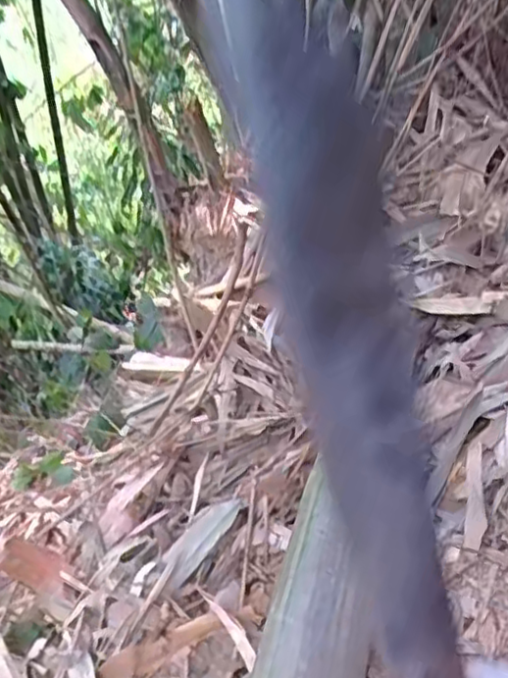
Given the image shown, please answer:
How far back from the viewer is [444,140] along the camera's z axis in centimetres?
187.5

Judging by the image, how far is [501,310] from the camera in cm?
114.2

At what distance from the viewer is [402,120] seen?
1.900 meters

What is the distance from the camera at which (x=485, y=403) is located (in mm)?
948

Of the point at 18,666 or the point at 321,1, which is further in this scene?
the point at 321,1

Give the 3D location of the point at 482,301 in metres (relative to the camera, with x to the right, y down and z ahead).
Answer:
(0.402, -0.064, 1.169)

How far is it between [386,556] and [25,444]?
189.7cm

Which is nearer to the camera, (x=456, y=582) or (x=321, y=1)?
(x=456, y=582)

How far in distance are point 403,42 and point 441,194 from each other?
14.72 inches

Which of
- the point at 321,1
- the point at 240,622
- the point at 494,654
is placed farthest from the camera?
the point at 321,1

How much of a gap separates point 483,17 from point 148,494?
1452mm

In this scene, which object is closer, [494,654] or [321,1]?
[494,654]

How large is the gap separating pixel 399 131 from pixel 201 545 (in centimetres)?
149.8

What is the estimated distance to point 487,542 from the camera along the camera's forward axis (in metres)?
0.763

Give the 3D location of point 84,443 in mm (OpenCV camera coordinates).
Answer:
(-461, 291, 1886)

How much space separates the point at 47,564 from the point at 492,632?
0.599 m

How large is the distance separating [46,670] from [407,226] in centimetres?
117.3

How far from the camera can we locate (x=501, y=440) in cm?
87.4

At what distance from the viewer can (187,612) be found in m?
0.795

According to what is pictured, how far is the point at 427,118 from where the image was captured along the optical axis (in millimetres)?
1884

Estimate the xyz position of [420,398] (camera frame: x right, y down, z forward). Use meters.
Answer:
(0.276, 0.100, 1.097)

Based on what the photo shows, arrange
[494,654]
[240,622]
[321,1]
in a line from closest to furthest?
[494,654] < [240,622] < [321,1]

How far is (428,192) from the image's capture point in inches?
70.58
